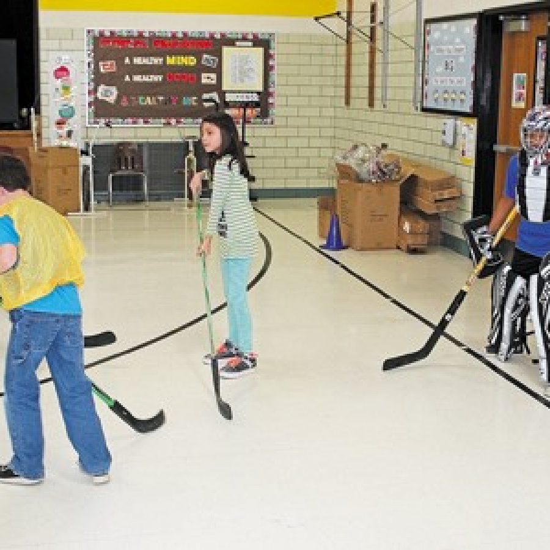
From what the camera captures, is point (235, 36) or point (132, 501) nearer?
point (132, 501)

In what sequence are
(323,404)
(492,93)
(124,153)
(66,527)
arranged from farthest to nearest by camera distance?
(124,153), (492,93), (323,404), (66,527)

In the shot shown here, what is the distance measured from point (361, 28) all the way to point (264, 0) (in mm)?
1552

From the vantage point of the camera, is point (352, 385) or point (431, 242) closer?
point (352, 385)

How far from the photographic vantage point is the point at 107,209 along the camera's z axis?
12094mm

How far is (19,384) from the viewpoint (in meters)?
3.72

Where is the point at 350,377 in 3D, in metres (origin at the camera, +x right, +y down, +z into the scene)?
(0.43, 0.58, 5.41)

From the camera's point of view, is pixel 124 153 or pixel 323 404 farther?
pixel 124 153

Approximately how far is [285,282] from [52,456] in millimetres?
3937

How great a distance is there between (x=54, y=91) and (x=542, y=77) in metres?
6.58

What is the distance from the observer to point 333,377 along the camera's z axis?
539cm

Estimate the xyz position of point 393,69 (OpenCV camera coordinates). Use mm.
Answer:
(1372, -2367, 10984)

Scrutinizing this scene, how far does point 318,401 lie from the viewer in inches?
196

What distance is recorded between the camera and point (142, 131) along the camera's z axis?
12.6 metres

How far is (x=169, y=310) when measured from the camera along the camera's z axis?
6895 millimetres

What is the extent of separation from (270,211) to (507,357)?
6678 mm

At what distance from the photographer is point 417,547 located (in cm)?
341

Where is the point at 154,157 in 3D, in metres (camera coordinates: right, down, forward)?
(-1.60, -1.56, 12.65)

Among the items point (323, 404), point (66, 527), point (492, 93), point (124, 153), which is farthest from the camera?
point (124, 153)

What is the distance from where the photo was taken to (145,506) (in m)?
3.72

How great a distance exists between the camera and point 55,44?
1223 cm

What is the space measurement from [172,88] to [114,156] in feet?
3.93

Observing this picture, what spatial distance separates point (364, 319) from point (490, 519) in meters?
3.15
